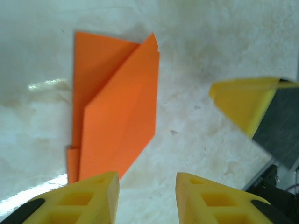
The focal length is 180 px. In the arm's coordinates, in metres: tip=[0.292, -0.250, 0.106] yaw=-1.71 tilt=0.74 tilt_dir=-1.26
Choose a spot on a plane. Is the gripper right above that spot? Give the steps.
Plane: pixel (117, 112)
Spot straight below the gripper: (82, 139)
Offset right in the image ~ 0.035 m
Offset up in the image ~ 0.021 m
Image right, in the arm's axes = (cos(yaw), sin(yaw)) = (cos(-1.71), sin(-1.71)) = (-0.139, -0.990)
Image up, in the arm's axes = (-sin(yaw), cos(yaw)) = (0.990, -0.139)
Move = offset right * image right + offset up * image up = 0.035 * (-0.139, -0.990) + 0.021 * (0.990, -0.139) = (0.016, -0.038) m
Target = tip + move = (0.292, -0.250) + (0.016, -0.038) = (0.308, -0.288) m
Distance to move = sqrt(0.016**2 + (-0.038)**2) = 0.041 m
Lined up (within 0.02 m)? 0.041 >= 0.02, so no
